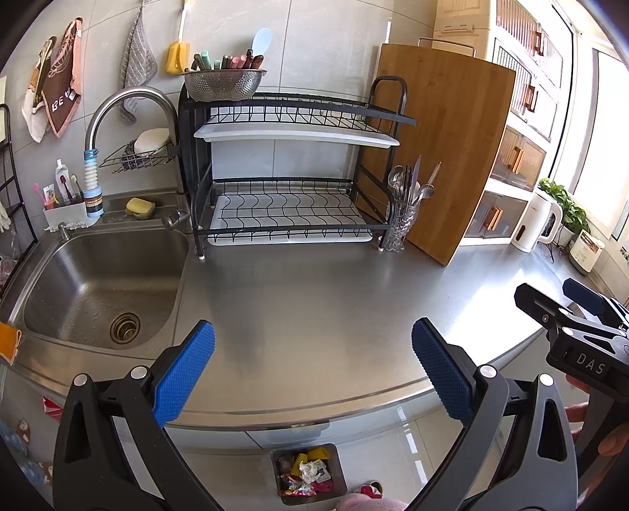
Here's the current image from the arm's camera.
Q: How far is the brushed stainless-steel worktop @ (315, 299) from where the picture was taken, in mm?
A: Approximately 420 millimetres.
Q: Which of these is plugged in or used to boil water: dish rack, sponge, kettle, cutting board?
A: Kettle
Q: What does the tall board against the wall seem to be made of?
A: Wood or bamboo
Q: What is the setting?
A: It is a kitchen with a sink and a metal counter.
